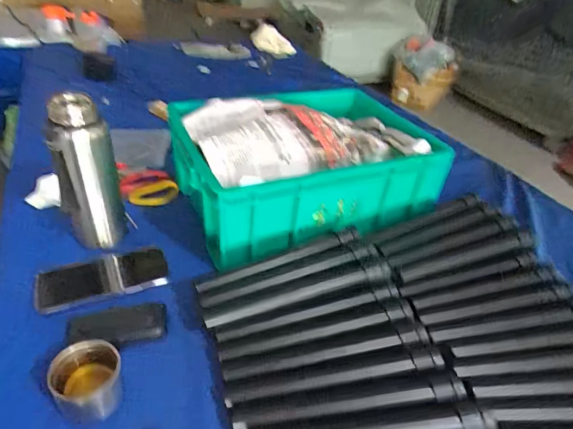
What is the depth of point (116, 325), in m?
0.458
